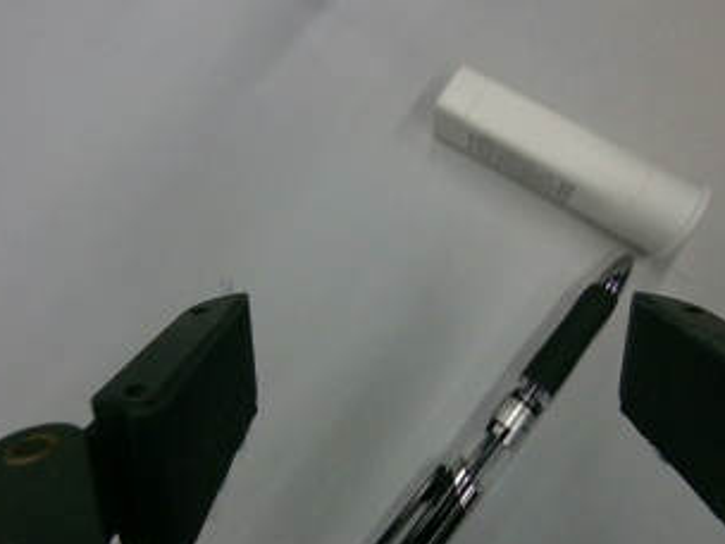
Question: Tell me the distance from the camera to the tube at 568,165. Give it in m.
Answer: roughly 0.159 m

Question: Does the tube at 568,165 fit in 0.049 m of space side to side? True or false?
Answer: true

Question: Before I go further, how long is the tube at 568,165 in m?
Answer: roughly 0.087 m

